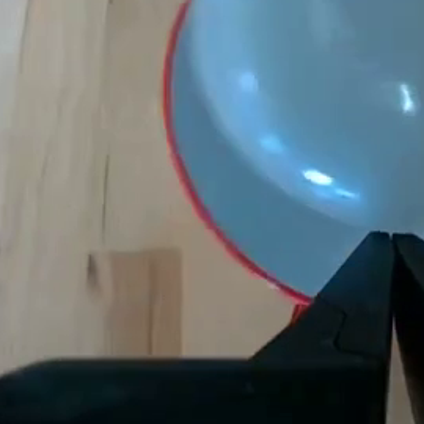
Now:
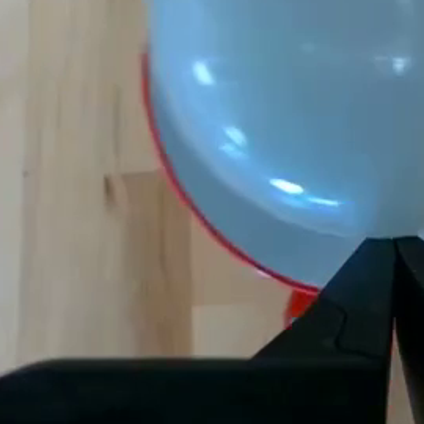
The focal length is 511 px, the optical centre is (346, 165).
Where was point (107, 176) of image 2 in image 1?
[92, 254]
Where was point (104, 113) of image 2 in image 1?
[92, 188]
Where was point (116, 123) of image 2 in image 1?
[105, 198]
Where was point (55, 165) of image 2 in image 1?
[33, 242]
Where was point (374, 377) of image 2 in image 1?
on the gripper
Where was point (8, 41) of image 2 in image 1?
out of view
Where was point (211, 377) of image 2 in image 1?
on the gripper
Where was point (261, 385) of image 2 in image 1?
on the gripper
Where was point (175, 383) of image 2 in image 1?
on the gripper
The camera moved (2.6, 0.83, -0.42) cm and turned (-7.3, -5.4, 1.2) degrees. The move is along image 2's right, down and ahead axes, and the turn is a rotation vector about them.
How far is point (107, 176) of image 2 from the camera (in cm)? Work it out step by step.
In image 1: (92, 254)
Lens distortion: small
Without the rotation = (92, 254) rotated by (7.3, 5.4, -1.2) degrees = (154, 190)
Parallax in x = 154 - 107 = 47 px
Pixels from centre = 154 - 346 = -192 px
Depth = (focal length * move right - pixels from centre * move ahead) / parallax = (511 * 2.6 - (-192) * (-0.42)) / 47 = (1328.6 - 80.64) / 47 = 1247.96 / 47 = 26.6 cm
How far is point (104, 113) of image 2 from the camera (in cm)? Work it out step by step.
In image 1: (92, 188)
Lens distortion: small
Without the rotation = (92, 188) rotated by (7.3, 5.4, -1.2) degrees = (149, 128)
Parallax in x = 149 - 104 = 45 px
Pixels from centre = 149 - 346 = -197 px
Depth = (focal length * move right - pixels from centre * move ahead) / parallax = (511 * 2.6 - (-197) * (-0.42)) / 45 = (1328.6 - 82.74) / 45 = 1245.86 / 45 = 27.7 cm
